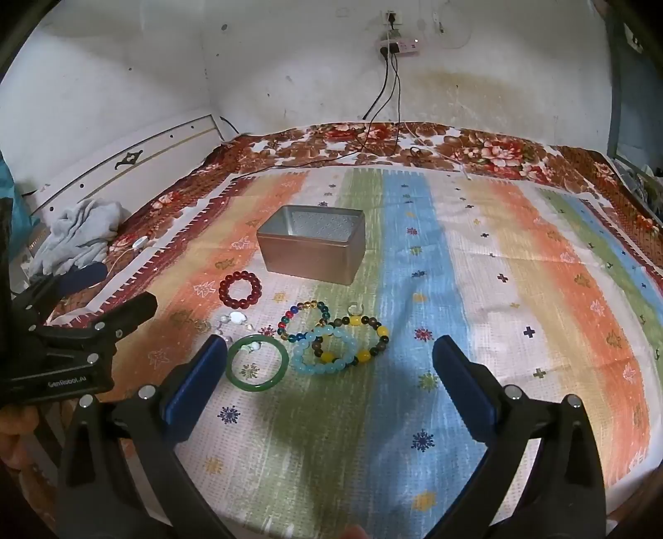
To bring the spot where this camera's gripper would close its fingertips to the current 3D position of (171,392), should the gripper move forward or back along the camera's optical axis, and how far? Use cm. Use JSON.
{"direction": "back", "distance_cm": 6.6}

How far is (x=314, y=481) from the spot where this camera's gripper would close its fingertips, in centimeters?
14.8

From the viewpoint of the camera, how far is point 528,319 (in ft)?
0.83

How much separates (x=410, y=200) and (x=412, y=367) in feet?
1.39

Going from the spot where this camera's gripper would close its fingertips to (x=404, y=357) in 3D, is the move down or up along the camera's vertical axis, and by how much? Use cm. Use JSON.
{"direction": "down", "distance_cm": 5.7}

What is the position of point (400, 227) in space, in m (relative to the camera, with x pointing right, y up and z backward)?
(0.127, 0.075, -0.459)

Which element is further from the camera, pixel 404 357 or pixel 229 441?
pixel 404 357

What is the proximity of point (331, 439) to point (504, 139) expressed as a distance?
1120 millimetres

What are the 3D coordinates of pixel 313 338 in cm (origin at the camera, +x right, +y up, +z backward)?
(-2.1, -8.1, -28.6)

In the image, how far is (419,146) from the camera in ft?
2.80

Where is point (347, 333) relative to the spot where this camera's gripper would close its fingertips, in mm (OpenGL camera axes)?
(18, -41, -165)

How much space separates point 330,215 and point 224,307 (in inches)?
8.57

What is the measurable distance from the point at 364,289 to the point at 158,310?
12.73 inches

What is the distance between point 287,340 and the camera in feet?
0.97

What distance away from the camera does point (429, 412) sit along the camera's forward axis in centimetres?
19.6

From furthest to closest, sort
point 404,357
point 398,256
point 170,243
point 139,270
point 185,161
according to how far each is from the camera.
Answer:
point 185,161 > point 170,243 > point 139,270 > point 398,256 > point 404,357

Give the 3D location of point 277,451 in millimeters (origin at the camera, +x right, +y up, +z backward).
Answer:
(-50, -166, -184)

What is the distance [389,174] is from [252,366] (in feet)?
2.05

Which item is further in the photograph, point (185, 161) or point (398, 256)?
point (185, 161)

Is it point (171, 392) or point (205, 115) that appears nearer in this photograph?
point (171, 392)

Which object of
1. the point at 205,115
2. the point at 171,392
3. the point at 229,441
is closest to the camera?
the point at 171,392

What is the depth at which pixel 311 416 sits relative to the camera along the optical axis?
0.698 ft

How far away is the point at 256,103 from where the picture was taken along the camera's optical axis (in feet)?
3.50

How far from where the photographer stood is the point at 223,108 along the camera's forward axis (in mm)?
1106

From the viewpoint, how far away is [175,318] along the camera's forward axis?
31.9 centimetres

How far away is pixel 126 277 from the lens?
0.41 meters

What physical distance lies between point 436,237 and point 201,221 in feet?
1.80
